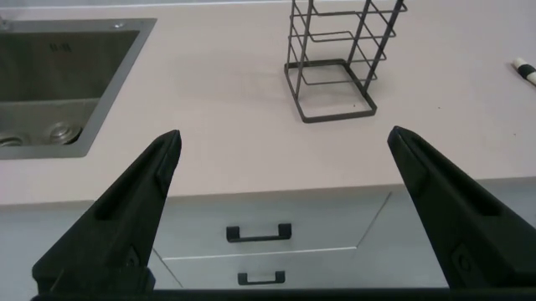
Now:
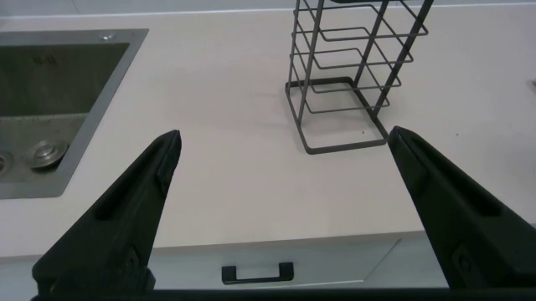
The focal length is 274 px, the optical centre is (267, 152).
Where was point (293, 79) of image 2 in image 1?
[291, 60]
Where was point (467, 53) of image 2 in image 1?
[455, 40]
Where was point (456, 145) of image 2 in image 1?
[439, 116]
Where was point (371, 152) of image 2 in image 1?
[362, 122]
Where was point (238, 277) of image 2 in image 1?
[241, 235]
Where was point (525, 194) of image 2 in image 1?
[498, 156]
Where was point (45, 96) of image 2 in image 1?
[59, 81]
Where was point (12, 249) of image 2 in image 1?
[45, 198]
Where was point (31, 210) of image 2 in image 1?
[58, 167]
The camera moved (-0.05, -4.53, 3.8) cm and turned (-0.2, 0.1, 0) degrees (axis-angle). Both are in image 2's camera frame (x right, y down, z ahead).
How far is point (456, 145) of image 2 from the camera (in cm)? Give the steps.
In image 1: (439, 116)
Lens distortion: small
Without the rotation = (439, 116) rotated by (0.2, -0.1, 0) degrees = (438, 115)
Shift in y = 115 − 145 = -30 px
Pixels from centre = 115 − 152 = -37 px
Depth = (focal length × move down − pixels from centre × move ahead) ÷ shift = (274 × (-4.53) − (-37) × 3.8) ÷ (-30) = (-1241.22 − (-140.6)) ÷ (-30) = -1100.62 ÷ (-30) = 36.7 cm
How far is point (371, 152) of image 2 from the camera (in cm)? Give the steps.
In image 1: (362, 122)
Lens distortion: small
Without the rotation = (362, 122) rotated by (0.2, -0.1, 0) degrees = (362, 121)
Shift in y = 121 − 152 = -31 px
Pixels from centre = 121 − 152 = -31 px
Depth = (focal length × move down − pixels from centre × move ahead) ÷ shift = (274 × (-4.53) − (-31) × 3.8) ÷ (-31) = (-1241.22 − (-117.8)) ÷ (-31) = -1123.42 ÷ (-31) = 36.2 cm
